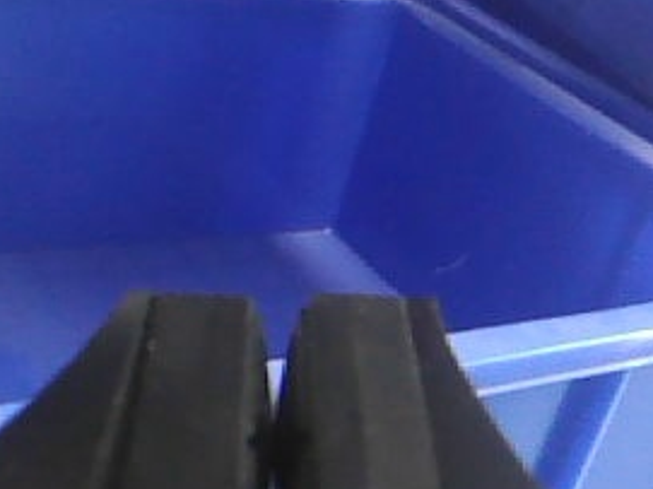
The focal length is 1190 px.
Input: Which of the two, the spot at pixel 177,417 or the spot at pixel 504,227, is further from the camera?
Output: the spot at pixel 504,227
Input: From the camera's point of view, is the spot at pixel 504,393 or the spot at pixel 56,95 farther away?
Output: the spot at pixel 56,95
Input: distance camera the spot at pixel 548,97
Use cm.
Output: approximately 65.5 cm
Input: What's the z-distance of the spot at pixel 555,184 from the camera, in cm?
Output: approximately 65.0 cm
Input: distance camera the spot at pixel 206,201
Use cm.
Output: approximately 72.6 cm
